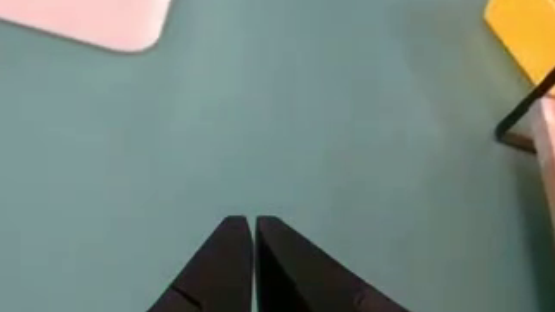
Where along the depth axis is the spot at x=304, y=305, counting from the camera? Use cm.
7.3 cm.
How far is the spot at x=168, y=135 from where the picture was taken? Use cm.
32.2 cm.
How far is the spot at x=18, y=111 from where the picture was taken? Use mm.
301 mm.
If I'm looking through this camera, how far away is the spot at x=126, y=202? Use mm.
289 mm.
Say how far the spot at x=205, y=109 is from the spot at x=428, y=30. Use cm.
20.2 cm.
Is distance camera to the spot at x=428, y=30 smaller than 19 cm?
Nope.
